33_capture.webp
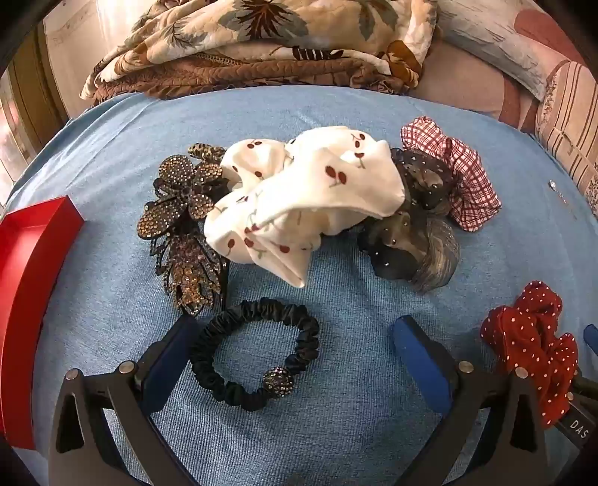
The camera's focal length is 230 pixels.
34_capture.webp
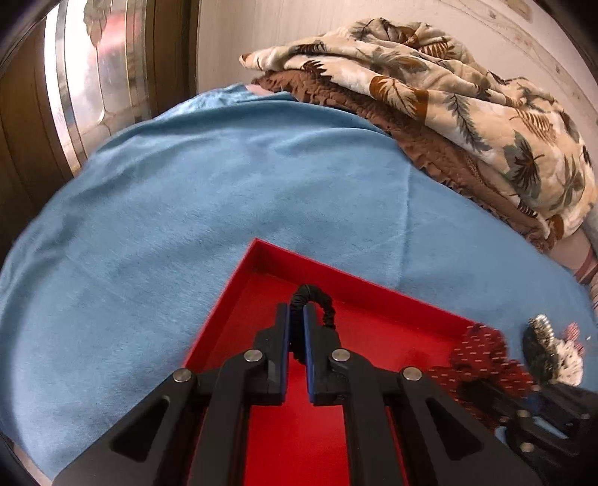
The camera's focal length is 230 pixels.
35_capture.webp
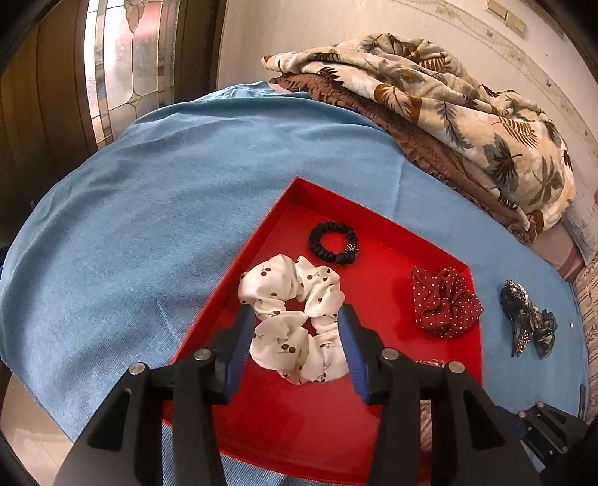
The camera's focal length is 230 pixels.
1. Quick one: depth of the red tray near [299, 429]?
12 centimeters
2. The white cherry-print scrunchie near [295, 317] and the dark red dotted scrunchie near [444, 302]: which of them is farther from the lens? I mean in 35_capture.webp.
the dark red dotted scrunchie
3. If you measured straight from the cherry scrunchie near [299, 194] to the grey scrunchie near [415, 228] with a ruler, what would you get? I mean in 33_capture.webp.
7 centimeters
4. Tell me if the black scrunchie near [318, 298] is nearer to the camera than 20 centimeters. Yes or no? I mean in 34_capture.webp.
yes
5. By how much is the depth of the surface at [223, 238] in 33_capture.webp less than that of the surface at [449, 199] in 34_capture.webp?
26 centimeters
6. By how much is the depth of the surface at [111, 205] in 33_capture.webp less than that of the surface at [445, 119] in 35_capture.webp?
21 centimeters
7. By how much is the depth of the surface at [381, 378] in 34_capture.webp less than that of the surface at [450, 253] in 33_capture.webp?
4 centimeters
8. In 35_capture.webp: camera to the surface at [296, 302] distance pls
16 centimeters
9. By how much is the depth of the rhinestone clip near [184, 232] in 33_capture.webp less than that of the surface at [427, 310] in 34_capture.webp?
6 centimeters
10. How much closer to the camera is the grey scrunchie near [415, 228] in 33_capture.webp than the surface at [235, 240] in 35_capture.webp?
11 centimeters
